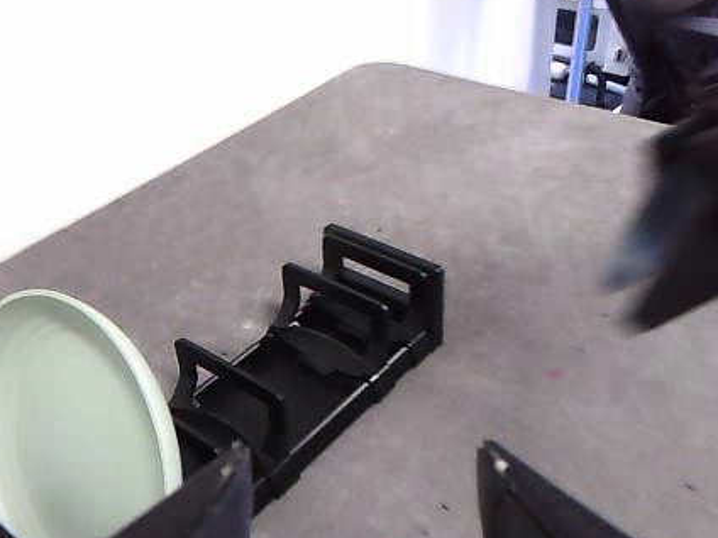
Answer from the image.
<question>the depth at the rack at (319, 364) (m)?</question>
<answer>0.611 m</answer>
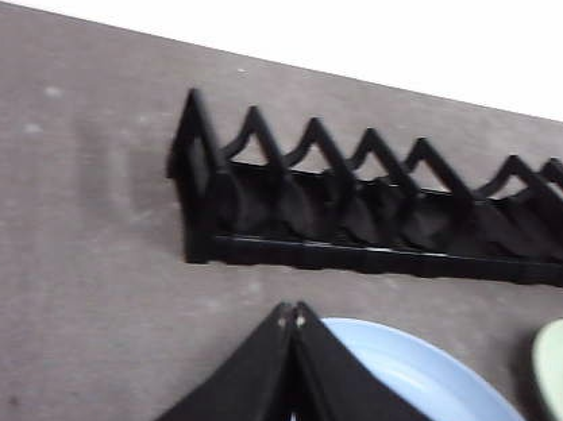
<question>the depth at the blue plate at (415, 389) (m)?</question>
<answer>0.389 m</answer>
